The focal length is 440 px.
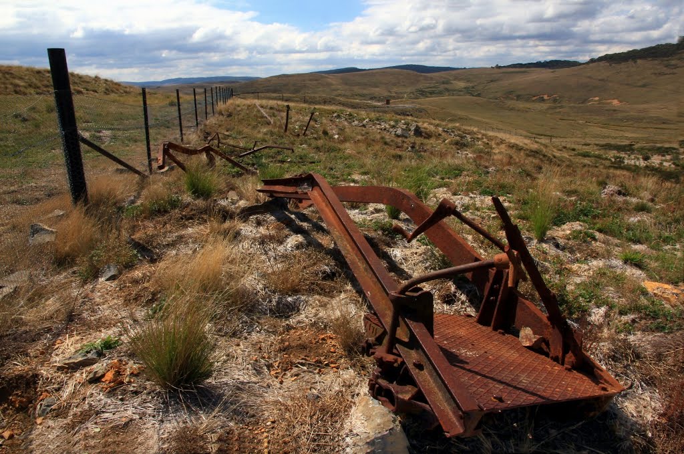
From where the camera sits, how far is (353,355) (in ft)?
9.57

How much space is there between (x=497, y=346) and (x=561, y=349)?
375mm

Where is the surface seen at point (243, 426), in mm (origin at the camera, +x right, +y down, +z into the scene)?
(-516, 1042, 2295)

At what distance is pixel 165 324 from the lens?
2539 mm

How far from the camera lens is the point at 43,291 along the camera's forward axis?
11.0 ft

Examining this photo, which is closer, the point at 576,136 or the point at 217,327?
the point at 217,327

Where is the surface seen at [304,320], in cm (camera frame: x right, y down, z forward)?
(-29, 71, 332)

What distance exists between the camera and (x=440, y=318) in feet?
10.5

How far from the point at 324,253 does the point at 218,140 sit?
16.8 feet

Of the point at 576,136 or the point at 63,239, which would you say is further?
the point at 576,136

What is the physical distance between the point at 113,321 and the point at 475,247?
3457 mm

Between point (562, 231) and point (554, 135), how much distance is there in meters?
50.8

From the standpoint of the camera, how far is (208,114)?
20.5 m

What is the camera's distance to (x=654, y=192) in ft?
23.7

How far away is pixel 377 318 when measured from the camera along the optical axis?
2732mm

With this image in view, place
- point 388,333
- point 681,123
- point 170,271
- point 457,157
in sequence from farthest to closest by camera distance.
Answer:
point 681,123 → point 457,157 → point 170,271 → point 388,333

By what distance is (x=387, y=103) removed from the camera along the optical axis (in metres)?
52.6

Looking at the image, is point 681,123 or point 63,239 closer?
point 63,239

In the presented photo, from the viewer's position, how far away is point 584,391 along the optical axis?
2369 mm

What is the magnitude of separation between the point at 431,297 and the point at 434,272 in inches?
12.4

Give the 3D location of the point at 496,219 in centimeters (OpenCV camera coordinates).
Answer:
(196, -9, 555)

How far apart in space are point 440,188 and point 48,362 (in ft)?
19.3

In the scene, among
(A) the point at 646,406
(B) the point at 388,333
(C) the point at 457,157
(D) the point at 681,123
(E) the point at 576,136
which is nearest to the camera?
(B) the point at 388,333
